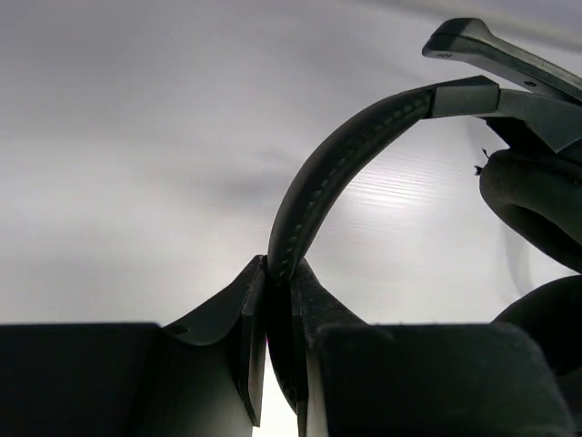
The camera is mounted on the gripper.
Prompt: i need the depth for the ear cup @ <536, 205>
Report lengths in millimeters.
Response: 132

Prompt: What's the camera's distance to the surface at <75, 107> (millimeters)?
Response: 263

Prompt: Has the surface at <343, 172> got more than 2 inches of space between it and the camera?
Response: Yes.

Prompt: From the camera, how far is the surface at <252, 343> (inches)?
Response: 3.0

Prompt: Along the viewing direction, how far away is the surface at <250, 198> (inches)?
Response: 11.6

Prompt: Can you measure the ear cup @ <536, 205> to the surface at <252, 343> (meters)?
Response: 0.119

